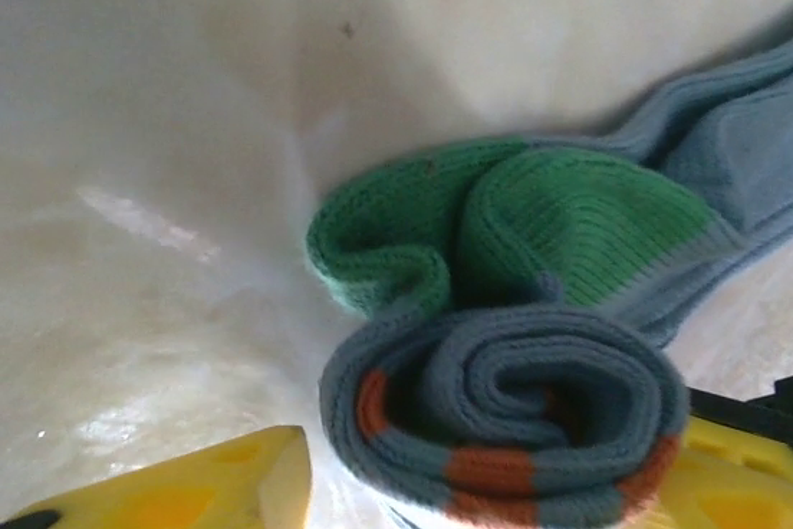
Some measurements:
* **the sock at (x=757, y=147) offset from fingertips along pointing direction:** 3.9 cm
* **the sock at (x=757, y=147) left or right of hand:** Right
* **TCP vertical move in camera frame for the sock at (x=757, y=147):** Up
